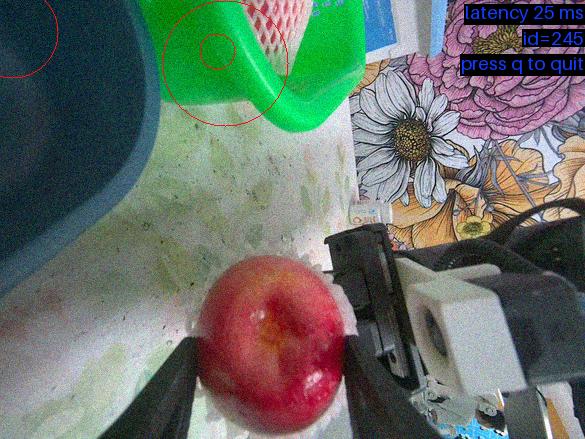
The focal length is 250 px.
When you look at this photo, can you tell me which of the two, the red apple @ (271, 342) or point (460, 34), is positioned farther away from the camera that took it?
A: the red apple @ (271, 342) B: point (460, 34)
B
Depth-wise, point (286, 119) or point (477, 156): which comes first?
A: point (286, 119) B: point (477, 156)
A
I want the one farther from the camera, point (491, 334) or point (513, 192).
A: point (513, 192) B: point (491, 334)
A
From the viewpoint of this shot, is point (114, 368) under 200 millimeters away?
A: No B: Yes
B
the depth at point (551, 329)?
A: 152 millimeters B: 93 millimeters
B
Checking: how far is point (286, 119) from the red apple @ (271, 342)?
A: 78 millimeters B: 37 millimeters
A
